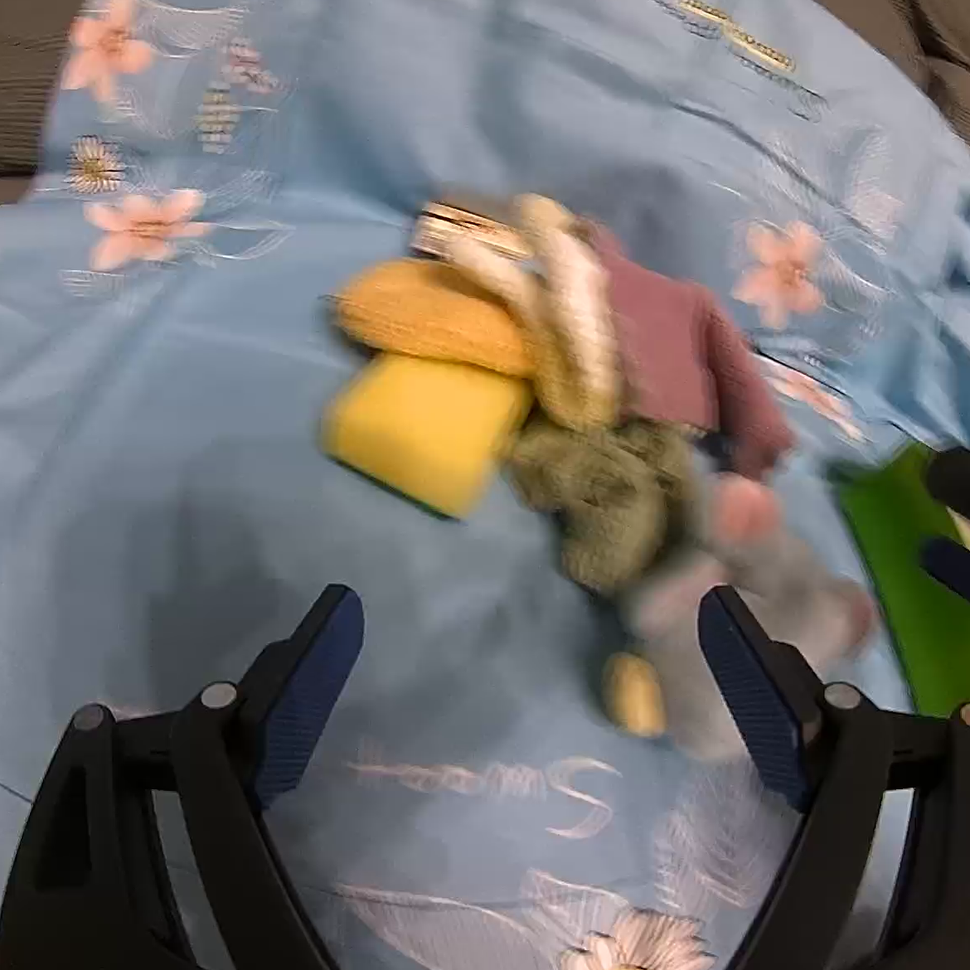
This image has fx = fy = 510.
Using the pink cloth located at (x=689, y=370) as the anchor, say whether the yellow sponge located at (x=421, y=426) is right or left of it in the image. Left.
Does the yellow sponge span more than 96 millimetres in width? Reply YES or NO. NO.
